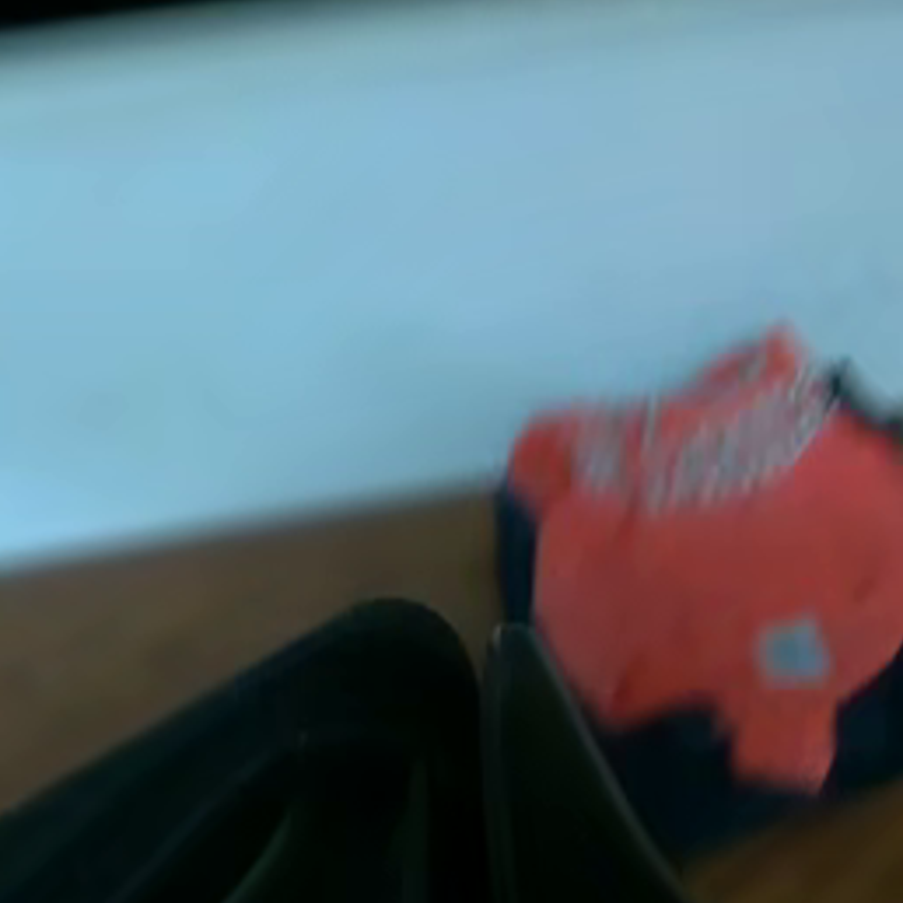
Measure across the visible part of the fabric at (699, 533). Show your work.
True size ≈ 23.1 cm
Edge pixels: (570, 411), (862, 687)
Size in pixels = √((862 - 570)² + (687 - 411)²) = 402 px
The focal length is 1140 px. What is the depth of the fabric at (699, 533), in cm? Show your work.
Depth = focal length · true size / size in pixels = 1140 · 23.1 / 402 = 65.5 cm
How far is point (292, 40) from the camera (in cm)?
63.6
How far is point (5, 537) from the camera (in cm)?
82.7
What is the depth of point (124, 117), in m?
0.646
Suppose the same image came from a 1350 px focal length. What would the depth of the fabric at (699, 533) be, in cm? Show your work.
Depth = focal length · true size / size in pixels = 1350 · 23.1 / 402 = 77.6 cm
